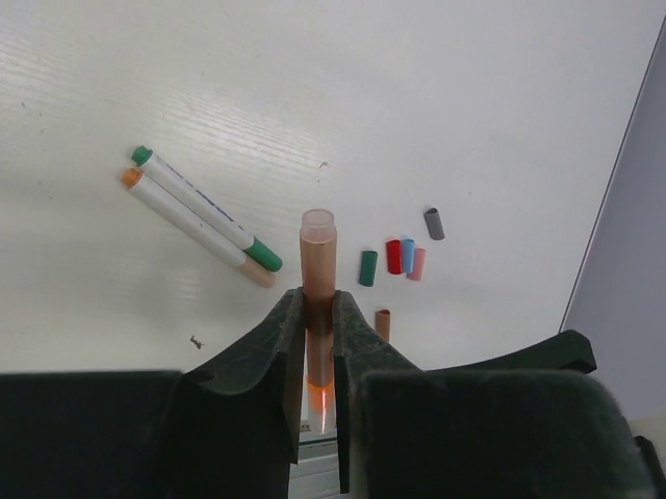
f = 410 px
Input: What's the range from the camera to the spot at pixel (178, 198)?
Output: 0.255 m
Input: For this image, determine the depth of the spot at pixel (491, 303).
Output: 0.478 m
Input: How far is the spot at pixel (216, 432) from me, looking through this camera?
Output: 0.050 m
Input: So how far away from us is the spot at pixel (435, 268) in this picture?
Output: 0.409 m
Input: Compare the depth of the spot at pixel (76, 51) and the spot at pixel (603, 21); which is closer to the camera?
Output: the spot at pixel (76, 51)
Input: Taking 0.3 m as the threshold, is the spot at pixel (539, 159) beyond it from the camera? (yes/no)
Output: yes
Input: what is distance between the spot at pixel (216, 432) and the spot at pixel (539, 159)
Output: 0.501 m
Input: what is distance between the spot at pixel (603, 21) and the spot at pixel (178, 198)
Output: 0.519 m
